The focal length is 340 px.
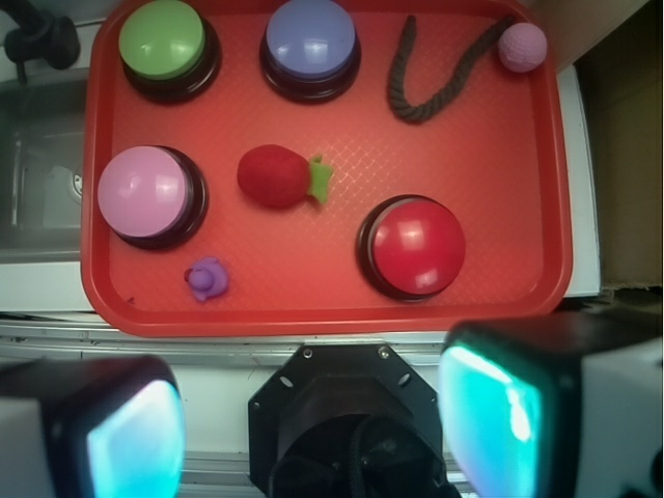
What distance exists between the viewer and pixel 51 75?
30.0 centimetres

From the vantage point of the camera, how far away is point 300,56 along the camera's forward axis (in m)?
0.263

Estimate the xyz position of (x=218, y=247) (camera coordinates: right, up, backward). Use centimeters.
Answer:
(-8.2, 0.6, -28.8)

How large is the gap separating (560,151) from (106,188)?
375mm

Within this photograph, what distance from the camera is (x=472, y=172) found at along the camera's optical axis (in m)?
0.293

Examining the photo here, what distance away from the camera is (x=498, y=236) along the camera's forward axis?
29.2cm

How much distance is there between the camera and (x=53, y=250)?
11.57 inches

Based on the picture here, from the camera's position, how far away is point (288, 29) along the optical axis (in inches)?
10.28

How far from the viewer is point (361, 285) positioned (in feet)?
0.945

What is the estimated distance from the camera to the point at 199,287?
0.271 metres

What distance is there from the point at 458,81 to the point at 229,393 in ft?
1.101

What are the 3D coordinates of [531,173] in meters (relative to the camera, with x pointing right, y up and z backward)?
(0.192, 0.071, -0.295)

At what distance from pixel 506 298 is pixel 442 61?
8.49 inches

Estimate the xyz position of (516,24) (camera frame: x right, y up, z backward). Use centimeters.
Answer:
(18.2, 20.8, -28.7)

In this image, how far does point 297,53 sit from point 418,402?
296mm

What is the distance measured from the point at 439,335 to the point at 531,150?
18.4 centimetres

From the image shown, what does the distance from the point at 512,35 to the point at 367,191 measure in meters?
0.184

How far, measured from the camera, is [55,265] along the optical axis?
293 millimetres
